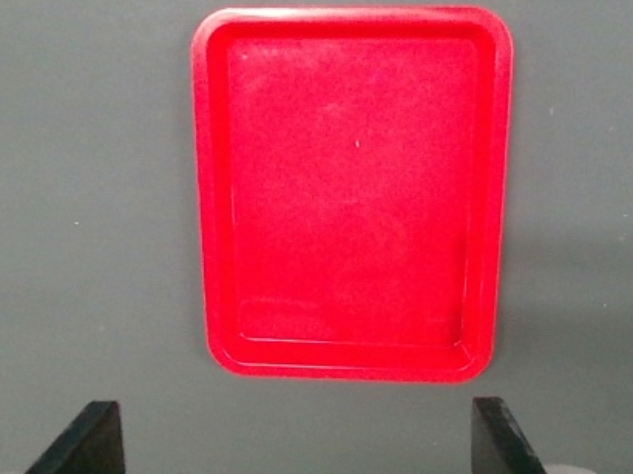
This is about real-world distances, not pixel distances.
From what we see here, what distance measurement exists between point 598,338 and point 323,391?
26.9 centimetres

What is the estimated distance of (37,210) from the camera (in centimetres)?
58.3

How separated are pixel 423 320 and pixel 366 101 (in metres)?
0.21

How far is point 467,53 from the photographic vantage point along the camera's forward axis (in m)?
0.50

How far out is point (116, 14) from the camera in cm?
52.3

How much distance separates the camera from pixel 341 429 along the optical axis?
2.015 feet

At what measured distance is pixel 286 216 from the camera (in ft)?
1.83

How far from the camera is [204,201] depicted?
54.3 cm

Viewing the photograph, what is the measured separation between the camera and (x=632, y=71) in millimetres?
490

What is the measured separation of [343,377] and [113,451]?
42.9cm

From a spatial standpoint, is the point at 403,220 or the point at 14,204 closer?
the point at 403,220

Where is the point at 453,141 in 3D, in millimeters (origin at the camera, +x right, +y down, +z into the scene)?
(121, -85, 521)

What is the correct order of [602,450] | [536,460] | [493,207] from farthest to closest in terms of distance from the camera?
[602,450] → [493,207] → [536,460]

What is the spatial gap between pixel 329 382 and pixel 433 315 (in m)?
0.12

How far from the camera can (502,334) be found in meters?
0.57

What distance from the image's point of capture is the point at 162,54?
52.9 centimetres

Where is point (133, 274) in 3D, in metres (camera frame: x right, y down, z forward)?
(-0.178, 0.036, 0.591)

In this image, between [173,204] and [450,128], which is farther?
[173,204]

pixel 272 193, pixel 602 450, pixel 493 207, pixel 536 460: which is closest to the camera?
pixel 536 460

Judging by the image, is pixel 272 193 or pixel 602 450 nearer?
pixel 272 193

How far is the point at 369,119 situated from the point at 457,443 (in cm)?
33.6

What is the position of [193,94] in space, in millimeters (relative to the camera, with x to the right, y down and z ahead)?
(-105, -122, 514)

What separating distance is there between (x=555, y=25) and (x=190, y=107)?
0.32 m
